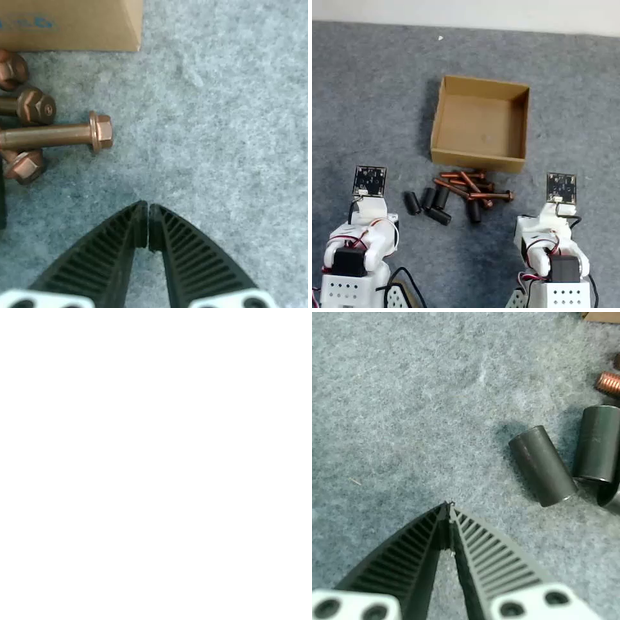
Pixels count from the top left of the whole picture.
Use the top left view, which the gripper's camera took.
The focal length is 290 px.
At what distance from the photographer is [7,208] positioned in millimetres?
145

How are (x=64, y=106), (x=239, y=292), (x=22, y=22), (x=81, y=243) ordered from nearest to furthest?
(x=239, y=292) < (x=81, y=243) < (x=22, y=22) < (x=64, y=106)

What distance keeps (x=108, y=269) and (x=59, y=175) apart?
0.068 meters

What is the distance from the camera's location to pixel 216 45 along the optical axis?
14.4 centimetres

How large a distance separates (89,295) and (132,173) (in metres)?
0.068

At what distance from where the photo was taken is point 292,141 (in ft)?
0.438

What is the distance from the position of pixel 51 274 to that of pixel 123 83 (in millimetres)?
95

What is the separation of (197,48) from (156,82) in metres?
0.027

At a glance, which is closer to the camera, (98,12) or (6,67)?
(98,12)

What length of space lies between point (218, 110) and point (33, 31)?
0.301ft

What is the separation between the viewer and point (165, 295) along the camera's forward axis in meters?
0.131

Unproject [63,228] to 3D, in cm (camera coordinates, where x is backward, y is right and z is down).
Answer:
(-14.0, -4.3, 3.5)

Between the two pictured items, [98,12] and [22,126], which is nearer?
[98,12]

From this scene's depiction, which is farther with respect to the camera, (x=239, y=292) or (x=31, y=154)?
(x=31, y=154)

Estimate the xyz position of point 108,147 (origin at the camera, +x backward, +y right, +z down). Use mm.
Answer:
(-141, -22, -3)

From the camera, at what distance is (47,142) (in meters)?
0.132

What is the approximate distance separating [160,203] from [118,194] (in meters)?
0.021

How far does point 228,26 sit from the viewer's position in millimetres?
145

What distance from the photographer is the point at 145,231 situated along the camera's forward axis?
12.0 centimetres

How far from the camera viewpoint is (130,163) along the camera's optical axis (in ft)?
0.463

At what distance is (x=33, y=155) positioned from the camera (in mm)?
135

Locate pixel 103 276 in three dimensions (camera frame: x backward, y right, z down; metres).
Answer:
(-0.087, -0.015, 0.036)

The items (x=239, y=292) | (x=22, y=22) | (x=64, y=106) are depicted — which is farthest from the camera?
(x=64, y=106)
